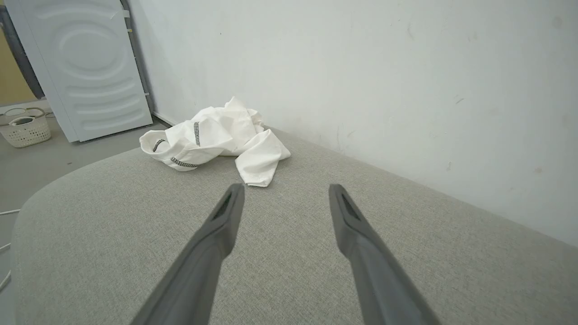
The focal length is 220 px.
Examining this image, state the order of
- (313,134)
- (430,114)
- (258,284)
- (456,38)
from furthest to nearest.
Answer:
(313,134), (430,114), (456,38), (258,284)

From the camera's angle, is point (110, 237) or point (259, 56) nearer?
point (110, 237)

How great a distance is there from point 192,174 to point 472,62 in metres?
0.489

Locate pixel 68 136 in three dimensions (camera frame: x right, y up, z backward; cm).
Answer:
(-124.3, 14.7, -122.3)

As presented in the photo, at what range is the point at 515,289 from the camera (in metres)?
0.196

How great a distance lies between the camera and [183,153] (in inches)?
13.22

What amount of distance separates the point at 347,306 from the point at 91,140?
172.7 centimetres

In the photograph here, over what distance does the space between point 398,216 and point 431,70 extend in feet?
0.944

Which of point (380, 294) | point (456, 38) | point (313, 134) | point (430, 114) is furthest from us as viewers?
point (313, 134)

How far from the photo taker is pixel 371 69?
467 mm

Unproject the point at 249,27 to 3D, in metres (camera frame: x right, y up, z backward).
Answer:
(-0.112, 0.405, -0.662)

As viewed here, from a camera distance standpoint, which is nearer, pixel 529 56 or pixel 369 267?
pixel 369 267

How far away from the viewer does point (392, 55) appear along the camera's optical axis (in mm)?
429

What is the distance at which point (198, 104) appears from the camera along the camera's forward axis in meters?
1.067

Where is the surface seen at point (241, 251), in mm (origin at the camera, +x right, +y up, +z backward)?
(-47, -93, -230)

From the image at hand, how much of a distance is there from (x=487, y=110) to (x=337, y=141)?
12.29 inches

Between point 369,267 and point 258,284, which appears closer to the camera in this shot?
point 369,267

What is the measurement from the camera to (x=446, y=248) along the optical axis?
0.239 m

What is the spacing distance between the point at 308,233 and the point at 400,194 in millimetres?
169

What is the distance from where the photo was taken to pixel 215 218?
8.8cm

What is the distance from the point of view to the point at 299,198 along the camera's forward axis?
0.993ft

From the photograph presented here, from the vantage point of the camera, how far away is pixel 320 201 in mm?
299

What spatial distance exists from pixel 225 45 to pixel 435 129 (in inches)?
27.61
